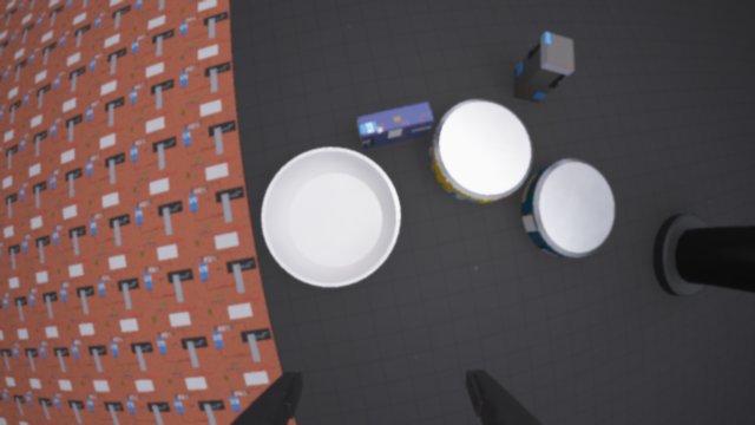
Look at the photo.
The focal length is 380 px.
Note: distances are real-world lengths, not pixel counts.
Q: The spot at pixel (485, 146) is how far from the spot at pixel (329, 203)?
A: Around 13.7 cm.
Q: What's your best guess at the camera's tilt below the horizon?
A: Around 85 degrees.
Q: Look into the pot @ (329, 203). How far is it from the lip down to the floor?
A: Around 4.0 cm.
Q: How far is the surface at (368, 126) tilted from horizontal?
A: Around 1 degree.
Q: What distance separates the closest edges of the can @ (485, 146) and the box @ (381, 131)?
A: Around 0.5 cm.
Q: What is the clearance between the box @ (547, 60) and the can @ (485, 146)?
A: Around 3.0 cm.
